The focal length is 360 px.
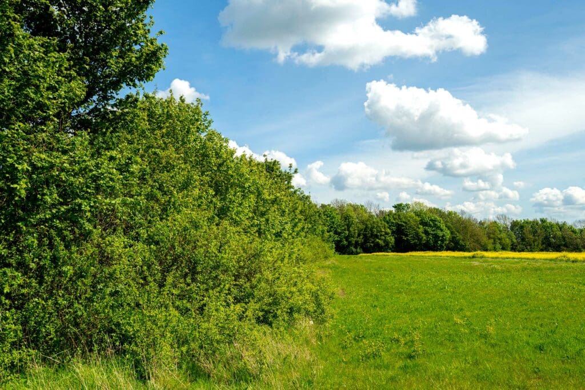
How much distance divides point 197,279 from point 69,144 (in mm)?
6196

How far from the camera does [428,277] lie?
41438 mm

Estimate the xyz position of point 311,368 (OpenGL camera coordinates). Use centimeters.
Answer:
(65, -587, -1211)

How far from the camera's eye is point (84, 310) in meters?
10.7

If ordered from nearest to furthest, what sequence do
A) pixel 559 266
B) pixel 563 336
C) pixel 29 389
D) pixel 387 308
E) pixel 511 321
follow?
pixel 29 389, pixel 563 336, pixel 511 321, pixel 387 308, pixel 559 266

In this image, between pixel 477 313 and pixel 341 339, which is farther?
pixel 477 313

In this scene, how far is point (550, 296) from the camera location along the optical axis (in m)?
27.1

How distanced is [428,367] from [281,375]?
5.49m

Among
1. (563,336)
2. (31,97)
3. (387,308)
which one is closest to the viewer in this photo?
(31,97)

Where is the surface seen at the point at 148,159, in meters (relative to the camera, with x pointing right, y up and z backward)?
(-7.64, 1.90, -19.00)

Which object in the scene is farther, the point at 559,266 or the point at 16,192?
the point at 559,266

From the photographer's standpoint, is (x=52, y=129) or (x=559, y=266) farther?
(x=559, y=266)

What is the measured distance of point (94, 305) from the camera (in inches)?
420

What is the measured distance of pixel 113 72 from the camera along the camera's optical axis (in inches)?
629

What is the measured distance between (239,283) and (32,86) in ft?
31.1

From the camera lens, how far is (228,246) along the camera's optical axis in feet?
46.0

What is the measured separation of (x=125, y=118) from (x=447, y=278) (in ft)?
121

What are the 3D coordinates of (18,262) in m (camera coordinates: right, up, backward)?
(-7.84, -1.94, -10.23)

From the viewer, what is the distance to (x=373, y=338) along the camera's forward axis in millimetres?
16766

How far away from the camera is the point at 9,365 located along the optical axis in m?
9.65

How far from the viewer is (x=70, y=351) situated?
35.9 ft

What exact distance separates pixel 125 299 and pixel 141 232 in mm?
2775

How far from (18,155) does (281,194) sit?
29997mm
